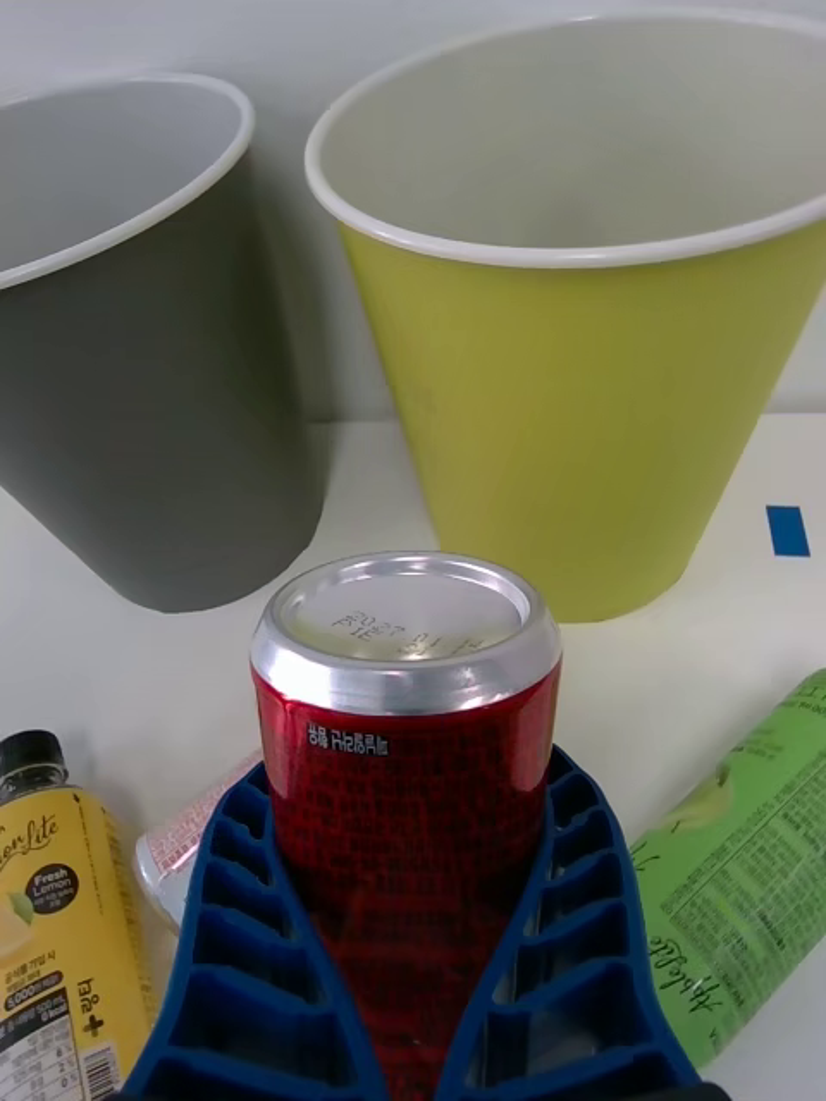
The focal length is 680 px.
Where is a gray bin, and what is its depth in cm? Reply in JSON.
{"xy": [147, 387], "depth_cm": 28.1}
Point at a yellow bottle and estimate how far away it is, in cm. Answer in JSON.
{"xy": [76, 995], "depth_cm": 24.1}
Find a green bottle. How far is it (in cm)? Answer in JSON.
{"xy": [727, 897], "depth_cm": 22.7}
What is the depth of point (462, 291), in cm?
20.4
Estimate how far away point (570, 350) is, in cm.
21.2
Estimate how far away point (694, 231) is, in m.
0.334
